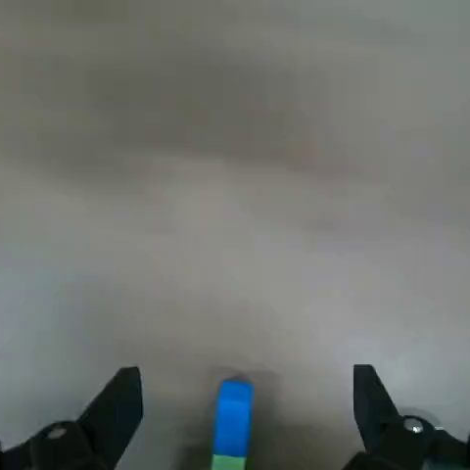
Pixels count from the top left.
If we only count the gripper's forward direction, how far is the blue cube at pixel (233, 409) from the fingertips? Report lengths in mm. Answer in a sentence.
In the gripper's forward direction, the gap from the tips to the blue cube at pixel (233, 409) measures 49 millimeters.
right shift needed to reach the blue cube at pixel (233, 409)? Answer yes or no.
no
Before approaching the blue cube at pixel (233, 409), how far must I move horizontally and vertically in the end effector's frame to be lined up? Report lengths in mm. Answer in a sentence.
Aligning the claw with the blue cube at pixel (233, 409) in the gripper's frame takes 13 millimeters to the left and 48 millimeters down.
